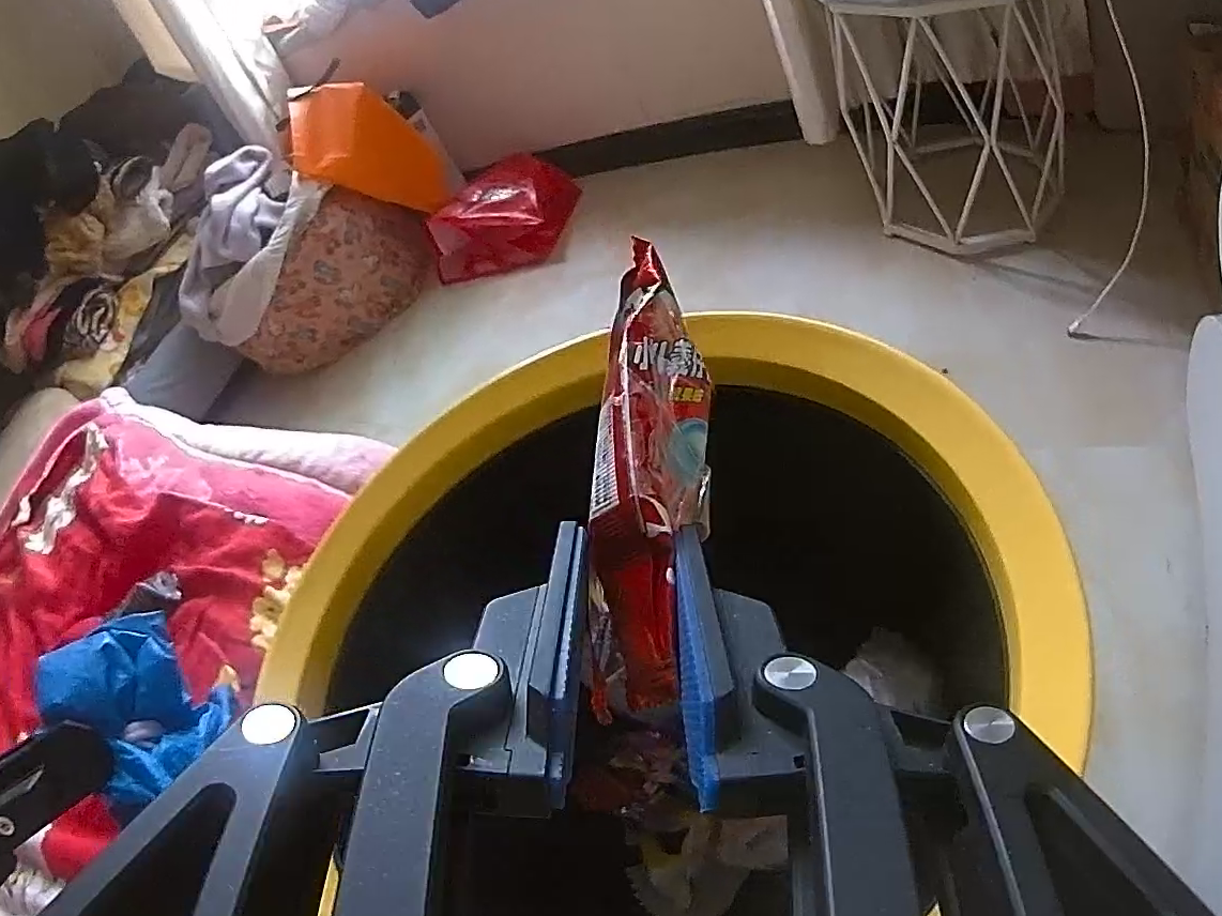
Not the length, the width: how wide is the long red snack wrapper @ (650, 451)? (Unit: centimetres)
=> 2.3 cm
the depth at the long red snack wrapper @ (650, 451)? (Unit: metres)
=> 0.128 m
